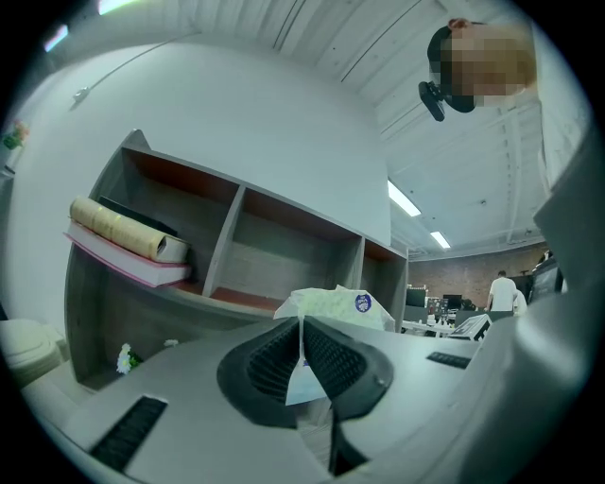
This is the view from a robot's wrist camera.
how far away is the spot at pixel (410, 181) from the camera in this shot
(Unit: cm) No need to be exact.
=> It's 178 cm away.
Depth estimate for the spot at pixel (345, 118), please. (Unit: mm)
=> 723 mm.
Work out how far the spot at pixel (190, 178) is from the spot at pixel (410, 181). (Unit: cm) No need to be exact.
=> Around 257 cm, point to point.
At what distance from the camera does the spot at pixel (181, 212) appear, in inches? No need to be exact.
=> Estimated at 12 in.
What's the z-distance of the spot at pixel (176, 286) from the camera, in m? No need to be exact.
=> It's roughly 0.18 m from the lens.
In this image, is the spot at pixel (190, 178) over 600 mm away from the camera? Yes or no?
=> No.
